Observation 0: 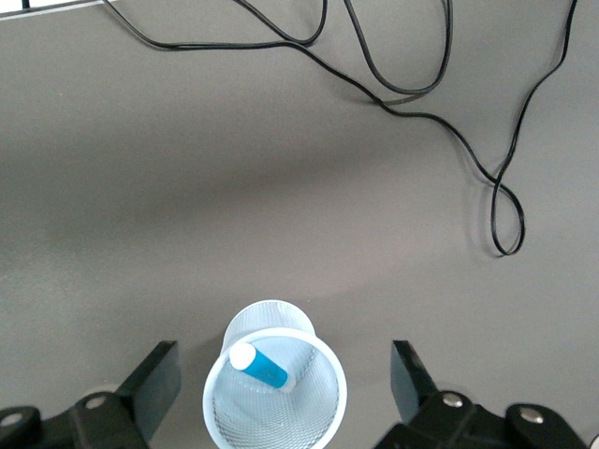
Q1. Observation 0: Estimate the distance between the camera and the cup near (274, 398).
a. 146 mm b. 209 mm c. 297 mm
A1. c.

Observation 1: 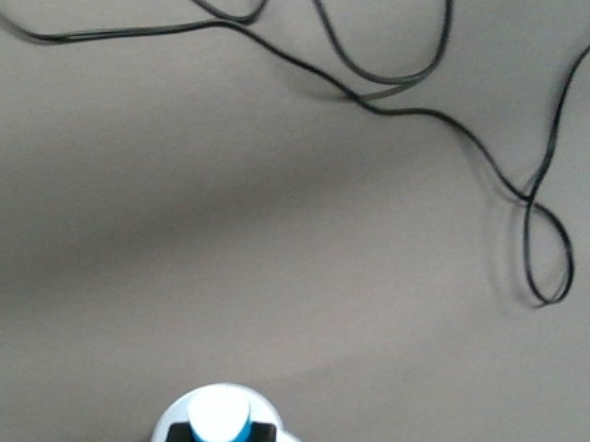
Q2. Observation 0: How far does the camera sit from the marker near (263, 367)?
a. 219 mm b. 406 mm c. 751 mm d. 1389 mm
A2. a.

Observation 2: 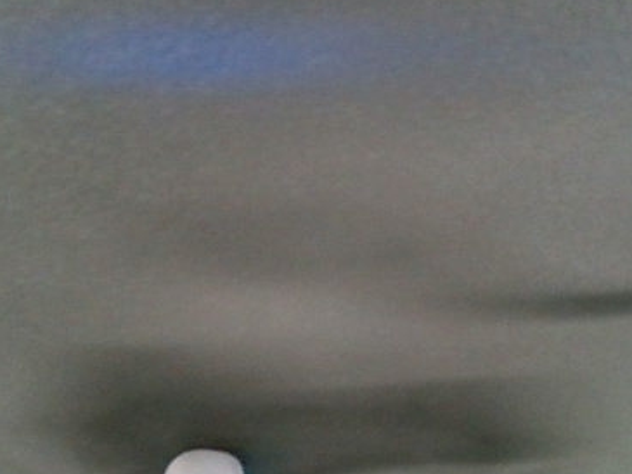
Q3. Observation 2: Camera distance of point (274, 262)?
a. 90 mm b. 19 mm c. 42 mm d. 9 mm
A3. a.

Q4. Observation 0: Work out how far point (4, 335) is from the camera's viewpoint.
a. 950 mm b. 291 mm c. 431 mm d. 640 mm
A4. b.

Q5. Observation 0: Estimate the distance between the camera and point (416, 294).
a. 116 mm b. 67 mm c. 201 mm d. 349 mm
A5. d.

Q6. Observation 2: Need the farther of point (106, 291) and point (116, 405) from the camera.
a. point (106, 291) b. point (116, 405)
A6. b.

